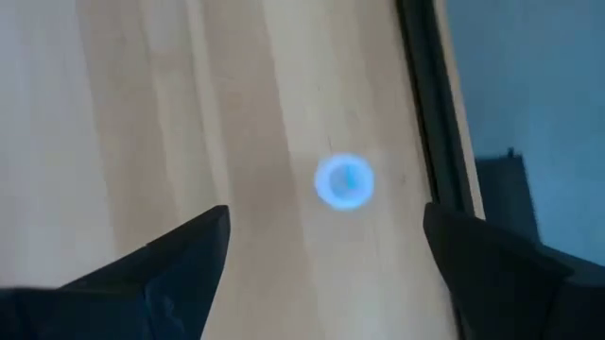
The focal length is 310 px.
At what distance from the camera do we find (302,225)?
0.230 metres

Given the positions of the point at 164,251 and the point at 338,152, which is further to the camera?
the point at 338,152

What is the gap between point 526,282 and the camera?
66mm

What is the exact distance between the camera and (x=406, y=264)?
0.750 feet

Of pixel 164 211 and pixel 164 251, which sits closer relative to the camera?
pixel 164 251

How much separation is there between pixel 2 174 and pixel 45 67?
8.9 centimetres

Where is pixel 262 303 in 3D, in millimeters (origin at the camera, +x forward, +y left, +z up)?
(228, 29, -101)

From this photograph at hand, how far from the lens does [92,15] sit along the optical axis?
0.235 metres

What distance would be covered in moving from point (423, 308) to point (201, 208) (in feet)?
0.599

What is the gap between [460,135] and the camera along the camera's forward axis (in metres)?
0.215

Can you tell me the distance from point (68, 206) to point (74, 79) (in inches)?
3.85

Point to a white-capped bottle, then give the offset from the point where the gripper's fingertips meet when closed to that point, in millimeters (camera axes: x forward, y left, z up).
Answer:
(345, 182), offset (60, -14, 11)

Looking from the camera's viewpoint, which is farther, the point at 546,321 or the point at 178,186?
the point at 178,186

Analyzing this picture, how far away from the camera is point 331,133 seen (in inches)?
9.13

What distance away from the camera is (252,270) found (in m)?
0.229

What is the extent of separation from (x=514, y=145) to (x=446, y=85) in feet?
1.883

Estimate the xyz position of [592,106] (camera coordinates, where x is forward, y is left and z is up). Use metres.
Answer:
(0.660, -0.636, 0.136)

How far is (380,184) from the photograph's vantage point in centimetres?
23.0
